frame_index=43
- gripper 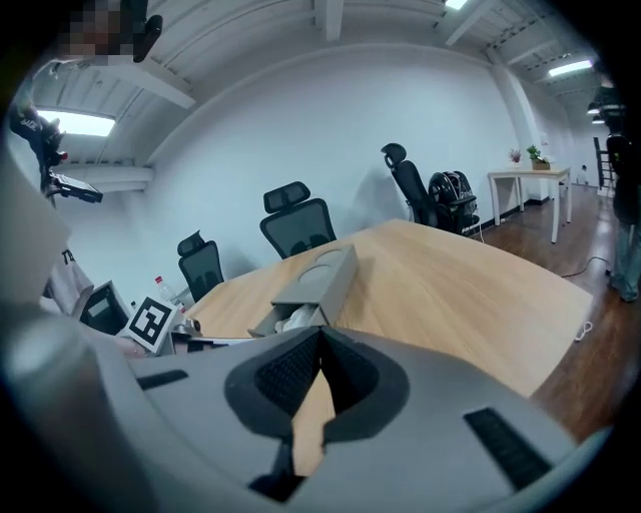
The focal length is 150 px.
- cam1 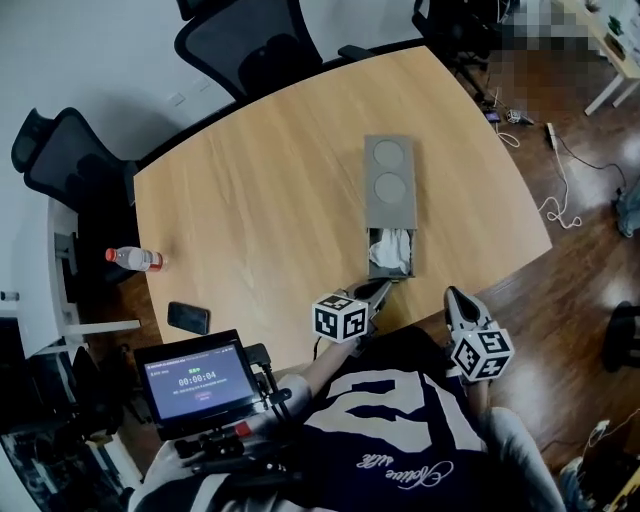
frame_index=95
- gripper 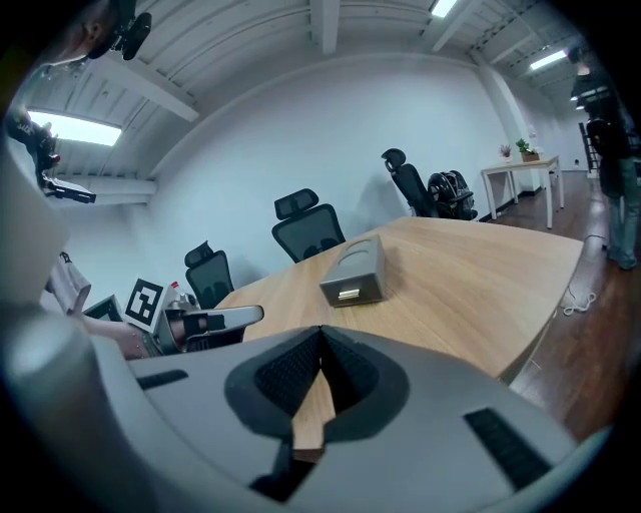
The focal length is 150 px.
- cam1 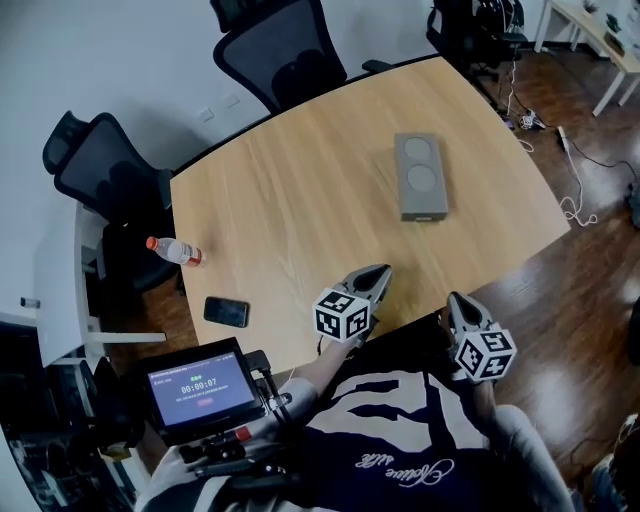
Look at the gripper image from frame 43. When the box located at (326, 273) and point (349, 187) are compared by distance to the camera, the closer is the box located at (326, 273).
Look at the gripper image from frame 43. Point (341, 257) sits 0.370 m from the camera.
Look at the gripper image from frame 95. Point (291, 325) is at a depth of 0.329 m.
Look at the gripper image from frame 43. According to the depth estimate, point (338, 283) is 0.295 m from the camera.
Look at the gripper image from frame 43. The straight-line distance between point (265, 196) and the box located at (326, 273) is 0.910 m.
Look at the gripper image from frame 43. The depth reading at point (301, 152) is 1.323 m.
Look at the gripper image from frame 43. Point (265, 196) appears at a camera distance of 1.002 m.
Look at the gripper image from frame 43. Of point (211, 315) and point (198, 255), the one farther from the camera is point (198, 255).
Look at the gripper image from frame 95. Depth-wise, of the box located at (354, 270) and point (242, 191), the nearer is the box located at (354, 270).
